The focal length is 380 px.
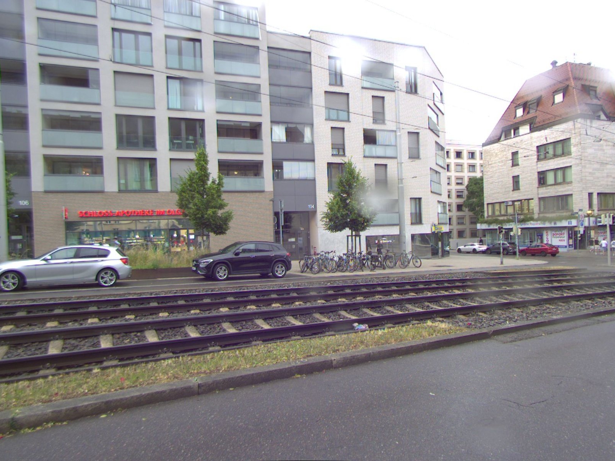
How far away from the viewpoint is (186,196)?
67.9 feet

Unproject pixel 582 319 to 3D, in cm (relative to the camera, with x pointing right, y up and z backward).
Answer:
(498, -156, -683)

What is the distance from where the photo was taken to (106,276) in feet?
44.0

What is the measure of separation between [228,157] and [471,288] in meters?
21.1

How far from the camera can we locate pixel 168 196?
89.5 ft

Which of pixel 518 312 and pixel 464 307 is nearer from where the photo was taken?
pixel 518 312

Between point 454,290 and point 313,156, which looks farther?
point 313,156

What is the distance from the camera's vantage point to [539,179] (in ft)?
174

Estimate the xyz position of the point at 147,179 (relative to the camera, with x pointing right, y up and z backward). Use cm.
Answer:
(-1143, 349, -2710)

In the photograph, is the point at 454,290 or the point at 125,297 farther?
the point at 454,290

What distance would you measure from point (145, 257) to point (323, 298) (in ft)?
34.4

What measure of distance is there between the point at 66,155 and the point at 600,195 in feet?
180

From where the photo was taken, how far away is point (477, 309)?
8.38 meters

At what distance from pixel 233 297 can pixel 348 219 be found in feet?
46.8

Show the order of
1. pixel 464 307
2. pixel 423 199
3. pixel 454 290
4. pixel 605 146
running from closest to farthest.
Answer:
pixel 464 307, pixel 454 290, pixel 423 199, pixel 605 146

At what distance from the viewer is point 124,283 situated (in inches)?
540

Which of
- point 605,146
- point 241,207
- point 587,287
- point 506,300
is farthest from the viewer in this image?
point 605,146

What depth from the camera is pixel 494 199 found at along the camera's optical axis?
178 feet

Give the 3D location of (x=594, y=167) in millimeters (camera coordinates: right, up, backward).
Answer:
(33262, 7054, -43823)

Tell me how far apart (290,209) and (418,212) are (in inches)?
464

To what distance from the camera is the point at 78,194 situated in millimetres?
25332

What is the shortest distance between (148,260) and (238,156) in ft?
45.7

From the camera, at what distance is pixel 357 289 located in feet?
35.1
